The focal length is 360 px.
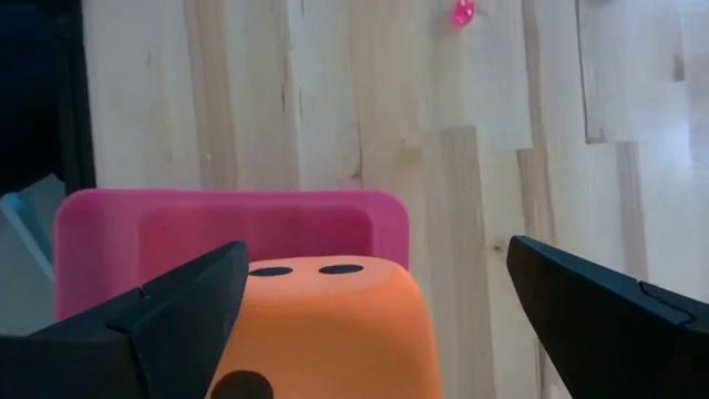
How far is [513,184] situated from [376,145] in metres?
0.11

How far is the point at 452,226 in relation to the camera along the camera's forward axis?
0.885 ft

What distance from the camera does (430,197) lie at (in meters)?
0.27

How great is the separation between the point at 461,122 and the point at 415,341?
0.658ft

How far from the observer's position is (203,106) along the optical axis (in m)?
0.26

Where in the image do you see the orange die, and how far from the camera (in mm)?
(322, 323), 104 mm

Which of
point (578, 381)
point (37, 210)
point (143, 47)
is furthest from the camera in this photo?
point (37, 210)

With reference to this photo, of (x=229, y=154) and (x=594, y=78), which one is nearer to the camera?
(x=229, y=154)

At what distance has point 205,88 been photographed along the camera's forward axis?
0.838 ft

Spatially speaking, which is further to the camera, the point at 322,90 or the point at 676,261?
the point at 676,261

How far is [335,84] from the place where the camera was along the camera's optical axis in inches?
10.34

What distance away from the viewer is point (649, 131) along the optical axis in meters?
0.28

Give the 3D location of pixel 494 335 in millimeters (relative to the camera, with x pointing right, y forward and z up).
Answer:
(108, 273, -105)

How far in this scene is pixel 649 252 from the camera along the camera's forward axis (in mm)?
282

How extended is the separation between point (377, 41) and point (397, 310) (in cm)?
21.6

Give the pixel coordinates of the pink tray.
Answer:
(223, 226)

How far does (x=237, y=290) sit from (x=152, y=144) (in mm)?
201

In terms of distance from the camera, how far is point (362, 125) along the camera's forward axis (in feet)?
0.87

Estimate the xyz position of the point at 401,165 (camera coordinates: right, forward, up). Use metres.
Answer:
(0.036, 0.267, 0.023)
